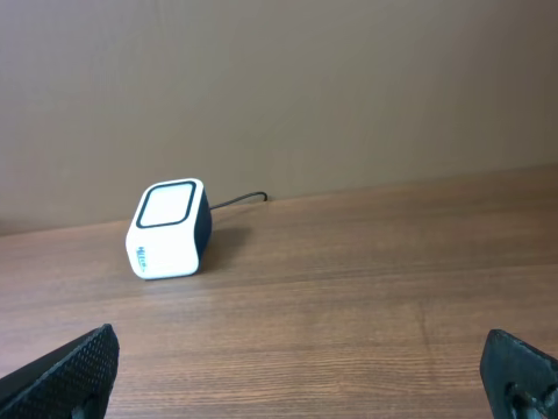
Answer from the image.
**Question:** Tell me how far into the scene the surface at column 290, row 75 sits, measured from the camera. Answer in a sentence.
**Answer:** The camera sees the surface at column 290, row 75 at a depth of 55.4 cm.

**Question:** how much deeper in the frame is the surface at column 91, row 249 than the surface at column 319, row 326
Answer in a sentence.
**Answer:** Measured from the camera, the surface at column 91, row 249 sits behind the surface at column 319, row 326 by 24.9 cm.

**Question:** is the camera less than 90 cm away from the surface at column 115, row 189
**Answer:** Yes

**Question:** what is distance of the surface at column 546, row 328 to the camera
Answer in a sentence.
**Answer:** From the lens, the surface at column 546, row 328 is about 29.9 cm away.

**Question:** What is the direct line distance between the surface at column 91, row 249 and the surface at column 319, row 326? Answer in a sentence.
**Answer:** Taking depth into account, the surface at column 91, row 249 and the surface at column 319, row 326 are 41.8 cm apart.

